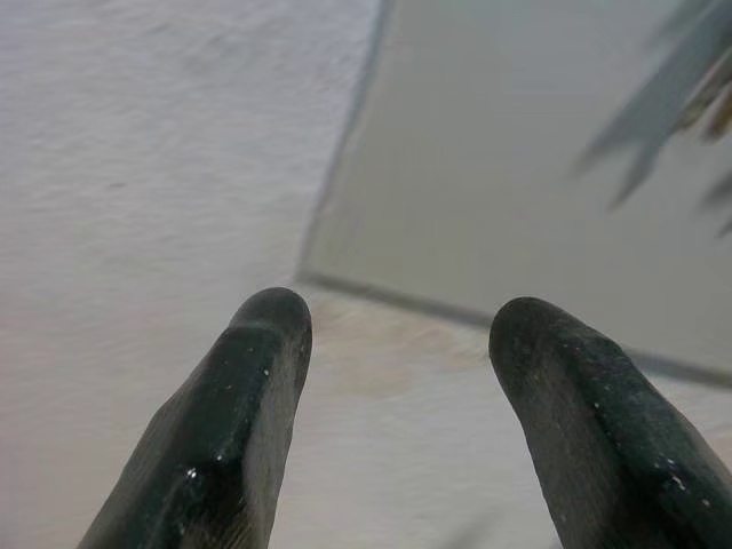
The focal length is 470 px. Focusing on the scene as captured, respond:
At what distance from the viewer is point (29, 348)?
0.179 metres

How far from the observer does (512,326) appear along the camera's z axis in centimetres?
9.5

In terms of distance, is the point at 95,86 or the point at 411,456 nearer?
the point at 95,86

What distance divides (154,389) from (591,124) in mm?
196

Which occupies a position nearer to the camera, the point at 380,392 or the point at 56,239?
the point at 56,239

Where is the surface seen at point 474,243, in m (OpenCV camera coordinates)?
(0.038, -0.012, 0.174)

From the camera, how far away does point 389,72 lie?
0.469ft

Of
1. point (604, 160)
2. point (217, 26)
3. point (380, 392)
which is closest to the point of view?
point (217, 26)

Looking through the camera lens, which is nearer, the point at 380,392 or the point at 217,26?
the point at 217,26

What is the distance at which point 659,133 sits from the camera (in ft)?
0.523

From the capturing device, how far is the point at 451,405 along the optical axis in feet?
0.703

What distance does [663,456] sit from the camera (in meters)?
0.056

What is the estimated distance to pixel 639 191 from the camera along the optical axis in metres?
0.169

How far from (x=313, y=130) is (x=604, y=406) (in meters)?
0.119

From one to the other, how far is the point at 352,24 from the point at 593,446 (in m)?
0.127

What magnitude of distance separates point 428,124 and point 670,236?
0.351ft

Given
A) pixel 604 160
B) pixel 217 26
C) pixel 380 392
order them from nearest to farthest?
pixel 217 26 < pixel 604 160 < pixel 380 392

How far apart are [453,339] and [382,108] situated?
0.323 feet

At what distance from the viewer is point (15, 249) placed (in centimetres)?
15.9

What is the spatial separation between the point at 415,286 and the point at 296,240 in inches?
1.94

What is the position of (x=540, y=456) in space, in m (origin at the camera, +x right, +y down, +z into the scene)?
(0.030, 0.033, 0.084)

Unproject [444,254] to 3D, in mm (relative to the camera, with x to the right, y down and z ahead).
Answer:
(27, -7, 175)

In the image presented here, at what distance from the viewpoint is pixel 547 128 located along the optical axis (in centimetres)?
15.5
